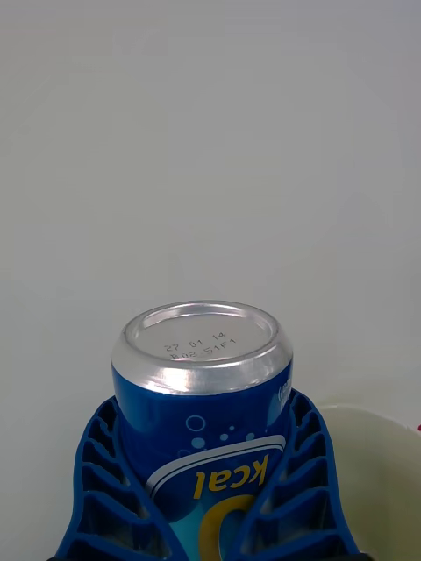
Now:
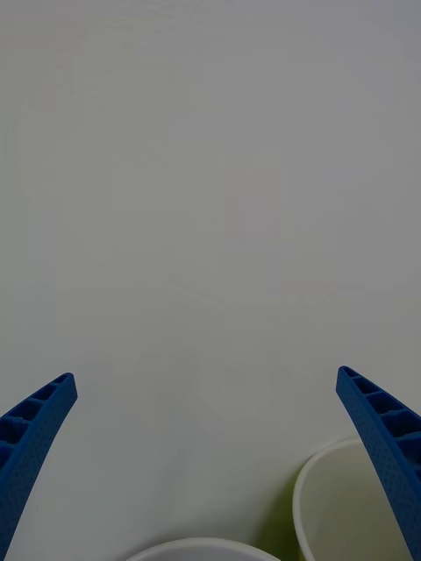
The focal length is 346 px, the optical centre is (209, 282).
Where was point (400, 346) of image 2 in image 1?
[357, 335]
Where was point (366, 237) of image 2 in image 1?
[323, 257]
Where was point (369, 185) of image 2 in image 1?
[325, 216]
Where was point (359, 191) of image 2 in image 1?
[316, 222]
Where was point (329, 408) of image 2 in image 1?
[298, 387]
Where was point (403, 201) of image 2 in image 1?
[356, 223]
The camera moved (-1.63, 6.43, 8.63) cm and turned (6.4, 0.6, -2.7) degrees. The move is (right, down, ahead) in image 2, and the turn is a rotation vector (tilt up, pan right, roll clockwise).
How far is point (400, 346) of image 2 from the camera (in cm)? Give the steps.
Match in image 1: (357, 335)
Lens distortion: small
With the camera's turn undone = (357, 335) rotated by (-6.4, -0.6, 2.7) degrees = (353, 382)
Shift in x = 353 − 400 = -47 px
Pixels from centre = 353 − 209 = 144 px
Depth = (focal length × move right − pixels from centre × move ahead) / shift = (346 × (-1.63) − 144 × 8.63) / (-47) = (-563.98 − 1242.72) / (-47) = -1806.7 / (-47) = 38.4 cm
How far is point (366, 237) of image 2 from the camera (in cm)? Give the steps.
Match in image 1: (323, 257)
Lens distortion: small
With the camera's turn undone = (323, 257) rotated by (-6.4, -0.6, 2.7) degrees = (319, 301)
Shift in y = 301 − 237 = 64 px
Pixels from centre = 301 − 282 = 19 px
Depth = (focal length × move down − pixels from centre × move ahead) / shift = (346 × 6.43 − 19 × 8.63) / 64 = (2224.78 − 163.97) / 64 = 2060.81 / 64 = 32.2 cm
